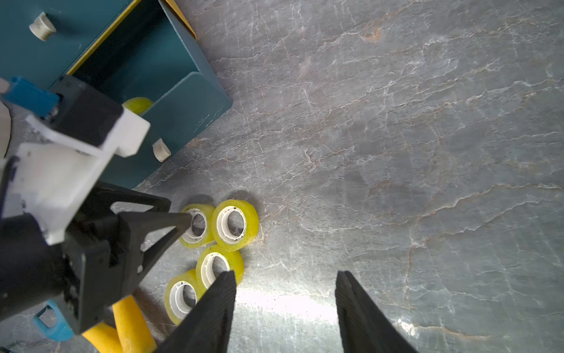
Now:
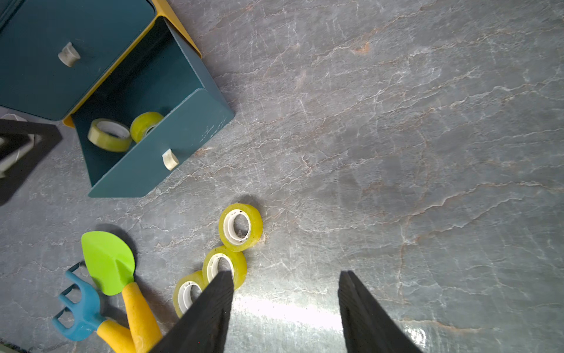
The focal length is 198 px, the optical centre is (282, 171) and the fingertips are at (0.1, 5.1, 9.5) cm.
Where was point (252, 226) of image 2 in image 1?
[248, 224]
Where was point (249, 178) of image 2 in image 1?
[247, 172]
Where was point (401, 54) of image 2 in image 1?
[415, 43]
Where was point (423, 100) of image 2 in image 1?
[438, 93]
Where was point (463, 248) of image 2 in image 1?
[475, 252]
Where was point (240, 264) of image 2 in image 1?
[237, 264]
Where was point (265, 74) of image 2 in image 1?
[266, 60]
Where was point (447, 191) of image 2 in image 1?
[460, 192]
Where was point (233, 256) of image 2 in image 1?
[229, 255]
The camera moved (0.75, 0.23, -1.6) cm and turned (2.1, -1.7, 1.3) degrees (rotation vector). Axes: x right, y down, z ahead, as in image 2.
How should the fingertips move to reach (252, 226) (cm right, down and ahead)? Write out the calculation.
Same point in image 1: (248, 224)
Lens distortion: small
Corrected for the turn = (248, 224) rotated by (-2.1, 1.7, -1.3) degrees = (255, 232)
Shift in y = 232 - 226 = 6 px, too small to triangulate
Depth by eye ≈ 21.6 cm
Right of the camera ≈ -3.3 cm
Down from the camera ≈ 5.6 cm
From the fingertips = (right, down, depth) - fingertips = (-3.3, 5.6, 21.6) - (0.1, 5.1, 9.5) = (-3.4, 0.5, 12.1) cm
Between the fingers? no
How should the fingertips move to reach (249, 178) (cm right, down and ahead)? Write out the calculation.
Same point in image 1: (247, 172)
Lens distortion: small
Corrected for the turn = (247, 172) rotated by (-2.1, 1.7, -1.3) degrees = (253, 180)
Shift in x = 253 - 249 = 4 px, too small to triangulate
Depth by eye ≈ 24.6 cm
Right of the camera ≈ -4.1 cm
Down from the camera ≈ 0.7 cm
From the fingertips = (right, down, depth) - fingertips = (-4.1, 0.7, 24.6) - (0.1, 5.1, 9.5) = (-4.2, -4.4, 15.1) cm
Between the fingers? no
